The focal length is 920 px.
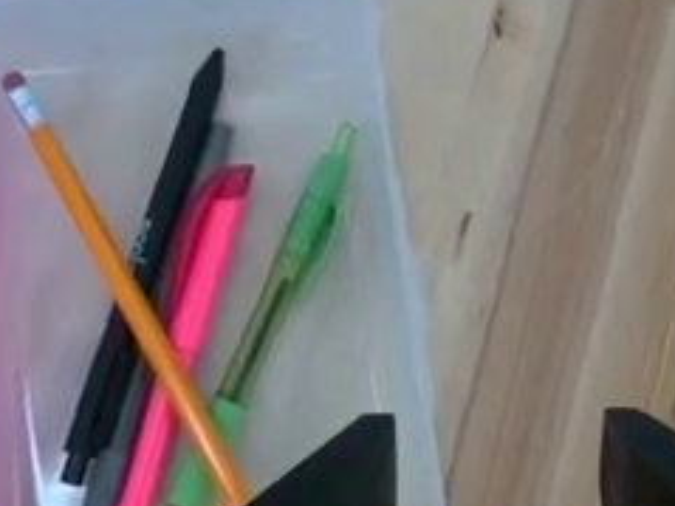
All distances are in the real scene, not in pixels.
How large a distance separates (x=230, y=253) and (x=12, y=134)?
8.2cm

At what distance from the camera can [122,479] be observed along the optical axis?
0.275 meters

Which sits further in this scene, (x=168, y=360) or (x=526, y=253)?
(x=526, y=253)

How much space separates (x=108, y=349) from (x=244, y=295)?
0.044 m

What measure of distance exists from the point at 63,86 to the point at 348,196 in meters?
0.100

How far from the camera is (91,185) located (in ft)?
0.997

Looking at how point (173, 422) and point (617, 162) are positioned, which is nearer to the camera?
point (173, 422)

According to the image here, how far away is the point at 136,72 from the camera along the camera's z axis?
0.313 meters

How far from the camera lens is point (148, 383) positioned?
28.3cm

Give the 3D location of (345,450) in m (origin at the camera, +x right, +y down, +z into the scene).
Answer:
(0.001, 0.020, 0.092)

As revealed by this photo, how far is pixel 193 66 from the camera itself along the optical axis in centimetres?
31.3

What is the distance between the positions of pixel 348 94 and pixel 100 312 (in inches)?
4.20

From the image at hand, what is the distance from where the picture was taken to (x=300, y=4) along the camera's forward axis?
299mm

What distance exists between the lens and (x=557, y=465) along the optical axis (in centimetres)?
28.6

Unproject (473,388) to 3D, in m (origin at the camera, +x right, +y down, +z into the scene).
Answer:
(0.044, 0.044, 0.292)

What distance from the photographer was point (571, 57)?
0.320 metres

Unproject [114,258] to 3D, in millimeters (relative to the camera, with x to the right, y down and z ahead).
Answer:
(-66, 2, 283)

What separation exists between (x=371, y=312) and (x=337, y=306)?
0.011 m

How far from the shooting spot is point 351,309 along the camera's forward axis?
295 millimetres

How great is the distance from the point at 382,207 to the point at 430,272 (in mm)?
28
